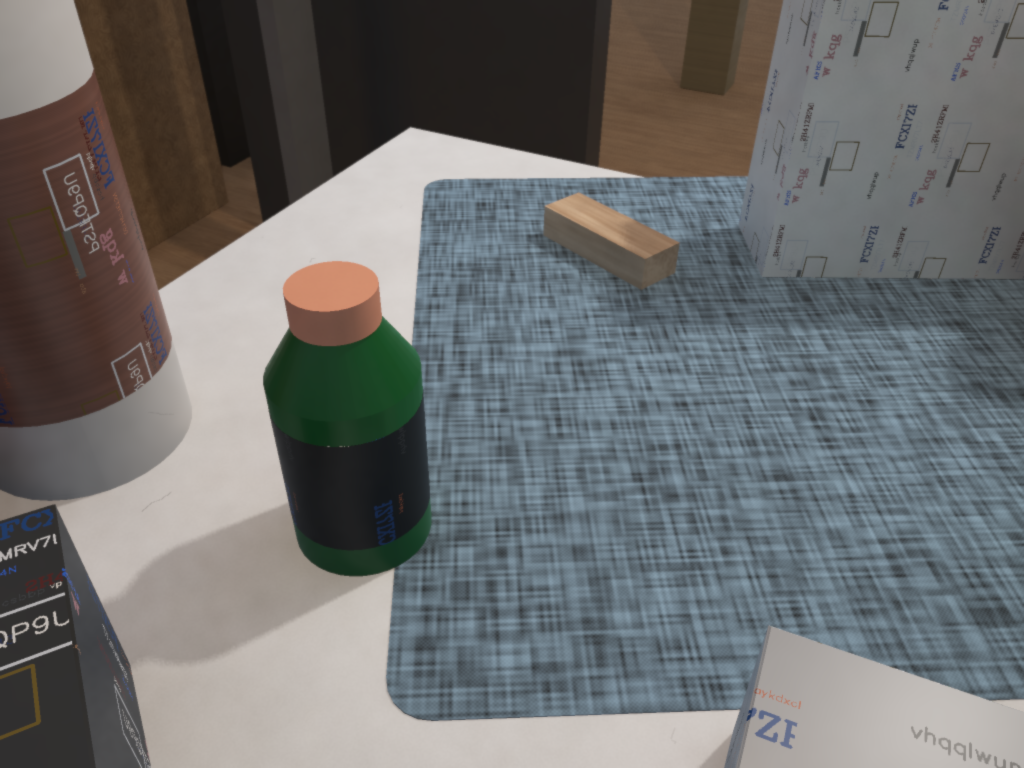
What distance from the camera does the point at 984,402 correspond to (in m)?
0.402

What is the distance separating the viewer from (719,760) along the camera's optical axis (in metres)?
0.263

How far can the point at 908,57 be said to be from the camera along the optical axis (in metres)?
0.410

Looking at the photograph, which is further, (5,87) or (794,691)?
(5,87)

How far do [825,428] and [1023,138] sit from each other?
0.197 metres

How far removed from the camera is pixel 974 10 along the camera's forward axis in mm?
397

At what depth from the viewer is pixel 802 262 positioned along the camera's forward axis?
0.482m

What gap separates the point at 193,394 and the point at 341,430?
6.33 inches

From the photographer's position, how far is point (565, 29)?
1413mm

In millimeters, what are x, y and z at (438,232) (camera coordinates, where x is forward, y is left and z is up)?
(525, 46, 94)

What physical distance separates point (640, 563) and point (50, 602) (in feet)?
0.655

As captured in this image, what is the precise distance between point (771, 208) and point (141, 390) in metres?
0.337

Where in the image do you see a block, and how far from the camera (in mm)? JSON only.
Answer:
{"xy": [611, 240], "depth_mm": 479}

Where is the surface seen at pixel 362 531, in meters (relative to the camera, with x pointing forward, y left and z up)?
(0.301, 0.053, -0.053)

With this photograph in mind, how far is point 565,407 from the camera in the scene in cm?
39.5

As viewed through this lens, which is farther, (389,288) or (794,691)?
(389,288)

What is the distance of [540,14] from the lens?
4.653 feet

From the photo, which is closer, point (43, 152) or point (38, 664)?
point (38, 664)
